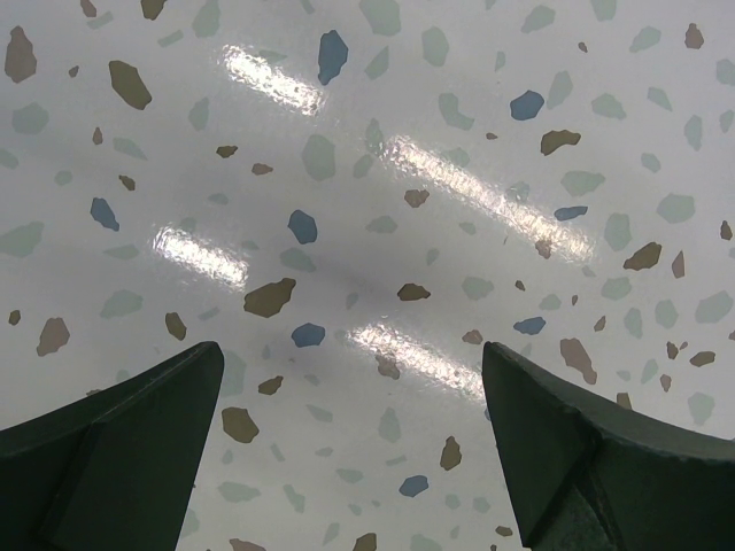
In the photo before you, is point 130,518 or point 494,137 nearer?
point 130,518

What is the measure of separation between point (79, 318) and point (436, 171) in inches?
6.92

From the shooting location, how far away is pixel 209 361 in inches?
5.39

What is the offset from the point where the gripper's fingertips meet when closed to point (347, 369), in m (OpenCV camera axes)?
(-0.005, 0.019, 0.070)

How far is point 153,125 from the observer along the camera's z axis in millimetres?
188

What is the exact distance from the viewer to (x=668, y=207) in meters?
0.215

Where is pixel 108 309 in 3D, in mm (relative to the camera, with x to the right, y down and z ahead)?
(-121, 14, 202)

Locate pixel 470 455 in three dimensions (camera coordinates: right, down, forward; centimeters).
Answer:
(5.0, 9.2, 23.3)

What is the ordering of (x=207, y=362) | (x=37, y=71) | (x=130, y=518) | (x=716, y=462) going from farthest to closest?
(x=37, y=71) > (x=207, y=362) > (x=130, y=518) > (x=716, y=462)

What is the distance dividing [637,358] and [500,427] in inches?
5.58

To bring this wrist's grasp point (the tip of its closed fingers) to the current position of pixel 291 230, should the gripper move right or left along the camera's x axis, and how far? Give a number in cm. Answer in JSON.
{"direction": "left", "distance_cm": 3.0}

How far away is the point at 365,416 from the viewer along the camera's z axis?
0.224 metres

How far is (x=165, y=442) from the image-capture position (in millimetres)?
107

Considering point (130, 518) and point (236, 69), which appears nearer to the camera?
point (130, 518)

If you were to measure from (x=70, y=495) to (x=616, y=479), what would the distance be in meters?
0.088

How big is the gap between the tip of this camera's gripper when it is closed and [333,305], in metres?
0.065

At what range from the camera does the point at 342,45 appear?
0.617ft

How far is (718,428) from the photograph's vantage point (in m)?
0.243

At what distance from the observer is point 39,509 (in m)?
0.067

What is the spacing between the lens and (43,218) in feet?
0.630

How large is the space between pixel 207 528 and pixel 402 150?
0.699 feet

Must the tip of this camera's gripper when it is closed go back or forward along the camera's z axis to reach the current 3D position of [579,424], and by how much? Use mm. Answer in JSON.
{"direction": "back", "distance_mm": 66}

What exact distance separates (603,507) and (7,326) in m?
0.241

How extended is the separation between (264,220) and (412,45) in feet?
0.326

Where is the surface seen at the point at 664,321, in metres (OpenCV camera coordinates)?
(0.148, 0.022, 0.227)

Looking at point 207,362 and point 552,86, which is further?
point 552,86

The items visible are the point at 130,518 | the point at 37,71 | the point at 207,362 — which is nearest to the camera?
the point at 130,518
